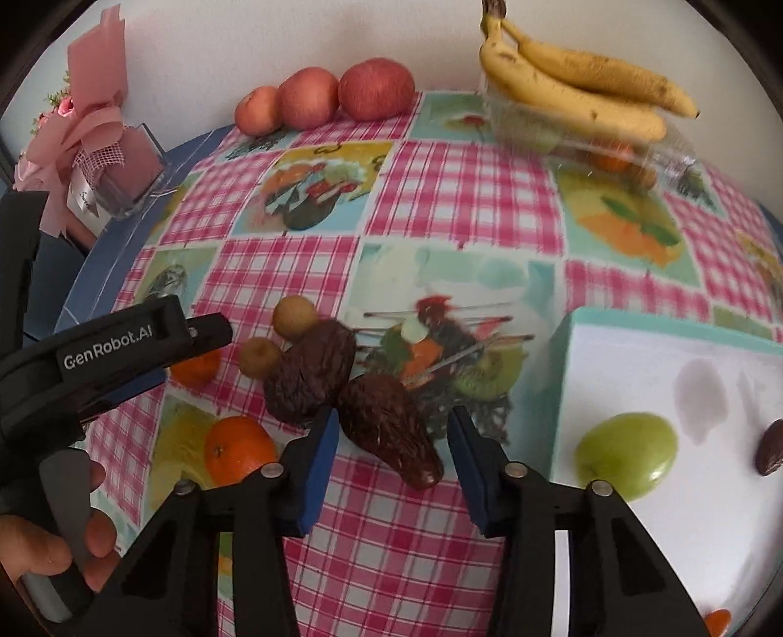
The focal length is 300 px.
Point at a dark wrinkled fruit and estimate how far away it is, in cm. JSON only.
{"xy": [379, 414], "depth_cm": 11.1}
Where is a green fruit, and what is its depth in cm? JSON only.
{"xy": [488, 379], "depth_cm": 13.8}
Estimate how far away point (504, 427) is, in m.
0.128
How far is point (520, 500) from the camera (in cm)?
6.3
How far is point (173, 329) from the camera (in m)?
0.082
